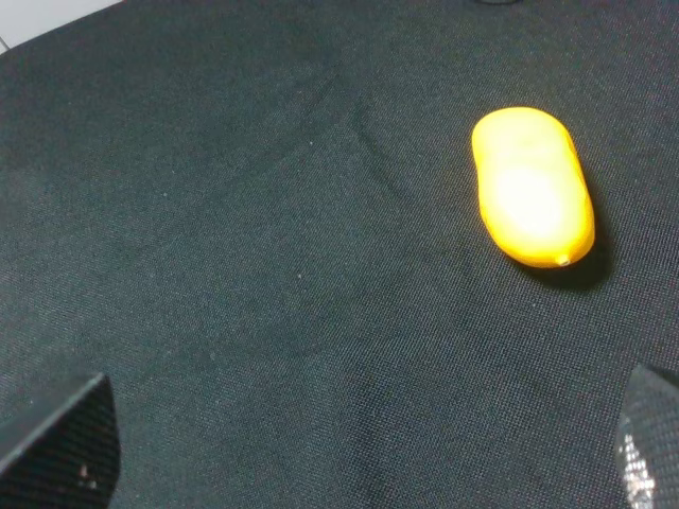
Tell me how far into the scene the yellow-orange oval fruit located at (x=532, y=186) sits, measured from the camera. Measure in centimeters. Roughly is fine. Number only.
36
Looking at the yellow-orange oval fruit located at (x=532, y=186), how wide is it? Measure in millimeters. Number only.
59
